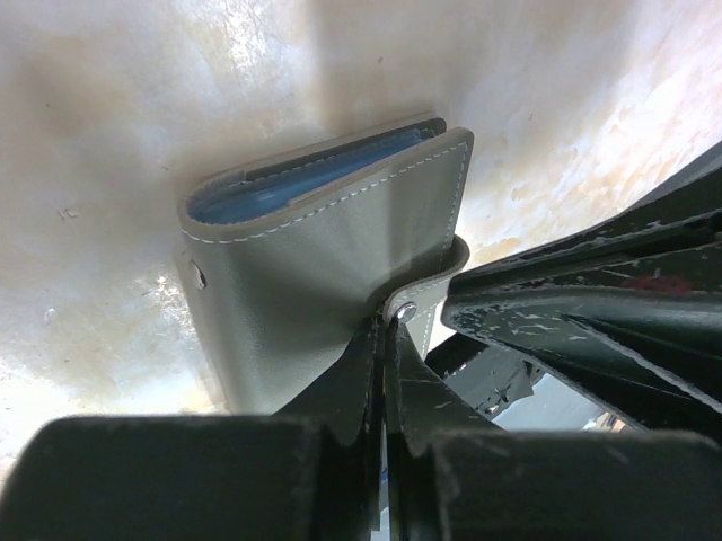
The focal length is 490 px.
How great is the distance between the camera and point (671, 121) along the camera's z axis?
228 mm

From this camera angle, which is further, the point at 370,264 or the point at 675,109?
the point at 675,109

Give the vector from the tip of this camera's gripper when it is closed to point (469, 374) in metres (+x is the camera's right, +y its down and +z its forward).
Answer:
(0.056, 0.040, 0.127)

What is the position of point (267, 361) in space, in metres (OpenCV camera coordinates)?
(-0.024, 0.023, 0.127)

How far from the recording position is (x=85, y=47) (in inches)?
3.06

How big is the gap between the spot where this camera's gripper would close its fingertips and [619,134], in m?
0.142

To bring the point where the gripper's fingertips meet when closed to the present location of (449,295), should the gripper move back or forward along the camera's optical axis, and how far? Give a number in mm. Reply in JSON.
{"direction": "back", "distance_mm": 18}

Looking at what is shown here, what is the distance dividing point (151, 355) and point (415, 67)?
9.8 centimetres

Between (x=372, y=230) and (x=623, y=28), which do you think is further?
(x=623, y=28)

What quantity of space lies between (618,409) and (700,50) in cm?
17.0

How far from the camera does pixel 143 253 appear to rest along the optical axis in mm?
107

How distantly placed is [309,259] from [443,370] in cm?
16.8

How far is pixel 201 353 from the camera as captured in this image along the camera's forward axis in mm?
138

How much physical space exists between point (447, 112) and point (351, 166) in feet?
0.122

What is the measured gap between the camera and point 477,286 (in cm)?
12.6

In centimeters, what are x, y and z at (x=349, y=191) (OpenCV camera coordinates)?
(-0.2, -1.7, 10.7)

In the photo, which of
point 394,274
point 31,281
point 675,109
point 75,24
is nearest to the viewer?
point 75,24

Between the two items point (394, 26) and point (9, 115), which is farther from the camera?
point (394, 26)

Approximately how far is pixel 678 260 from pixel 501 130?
77 millimetres

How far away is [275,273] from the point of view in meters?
0.109

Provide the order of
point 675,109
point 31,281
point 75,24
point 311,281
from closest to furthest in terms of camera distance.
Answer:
point 75,24 < point 31,281 < point 311,281 < point 675,109

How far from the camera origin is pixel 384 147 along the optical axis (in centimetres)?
12.1

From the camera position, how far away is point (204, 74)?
0.091 m

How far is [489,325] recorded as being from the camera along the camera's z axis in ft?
0.425

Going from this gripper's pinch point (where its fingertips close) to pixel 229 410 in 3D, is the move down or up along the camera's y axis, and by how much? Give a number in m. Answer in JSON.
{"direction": "down", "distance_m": 0.023}

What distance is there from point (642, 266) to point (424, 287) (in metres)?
0.062

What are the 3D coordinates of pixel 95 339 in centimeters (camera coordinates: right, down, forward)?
(-6.1, 1.6, 11.4)
